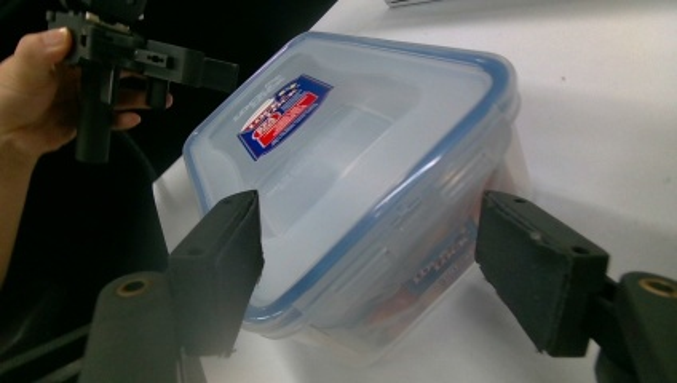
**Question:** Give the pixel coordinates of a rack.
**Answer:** The camera can't see the rack from here.

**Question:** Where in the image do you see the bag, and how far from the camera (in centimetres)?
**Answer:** I don't see the bag anywhere in the frame.

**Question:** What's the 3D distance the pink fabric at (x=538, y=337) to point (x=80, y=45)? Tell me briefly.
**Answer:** I can't spot any pink fabric.

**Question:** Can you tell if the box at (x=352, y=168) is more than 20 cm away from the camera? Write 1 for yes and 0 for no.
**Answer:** 0

